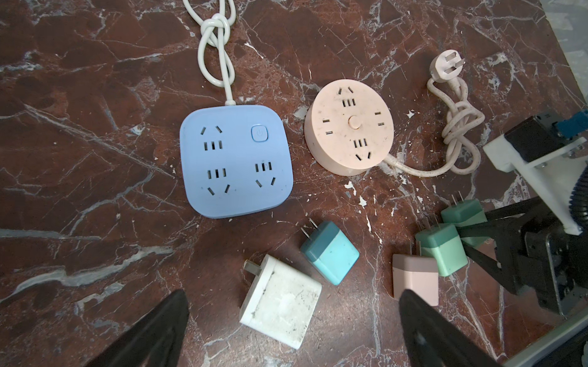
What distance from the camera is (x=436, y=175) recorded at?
266 millimetres

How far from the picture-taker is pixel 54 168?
0.190 meters

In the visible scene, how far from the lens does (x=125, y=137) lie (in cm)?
20.7

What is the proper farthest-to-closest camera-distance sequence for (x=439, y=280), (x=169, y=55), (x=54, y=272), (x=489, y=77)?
(x=489, y=77) → (x=439, y=280) → (x=169, y=55) → (x=54, y=272)

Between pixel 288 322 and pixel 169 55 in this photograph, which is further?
pixel 169 55

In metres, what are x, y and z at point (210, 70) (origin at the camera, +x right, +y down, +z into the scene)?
(-0.095, -0.119, 0.239)

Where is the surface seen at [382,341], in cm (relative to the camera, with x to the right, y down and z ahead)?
(9.5, 15.9, 22.7)

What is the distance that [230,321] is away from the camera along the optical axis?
199mm

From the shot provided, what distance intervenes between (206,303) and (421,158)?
11.84 inches

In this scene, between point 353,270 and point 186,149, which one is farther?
point 353,270

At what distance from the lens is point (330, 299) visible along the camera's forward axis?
8.79 inches

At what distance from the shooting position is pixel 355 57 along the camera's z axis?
0.953 feet

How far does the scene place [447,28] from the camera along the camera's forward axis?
1.133 feet

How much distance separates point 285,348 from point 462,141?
307 millimetres

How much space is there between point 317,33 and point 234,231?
260mm

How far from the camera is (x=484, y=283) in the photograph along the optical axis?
0.271 metres

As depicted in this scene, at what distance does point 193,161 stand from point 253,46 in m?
0.158

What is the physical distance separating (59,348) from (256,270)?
162 millimetres

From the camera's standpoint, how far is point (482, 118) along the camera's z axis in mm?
261

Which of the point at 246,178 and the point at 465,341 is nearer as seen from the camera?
the point at 465,341

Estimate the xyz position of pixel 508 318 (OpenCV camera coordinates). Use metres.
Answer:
(0.274, 0.161, 0.269)

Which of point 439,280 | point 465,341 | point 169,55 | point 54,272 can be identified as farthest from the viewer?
point 439,280

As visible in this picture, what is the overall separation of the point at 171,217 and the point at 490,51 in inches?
21.21
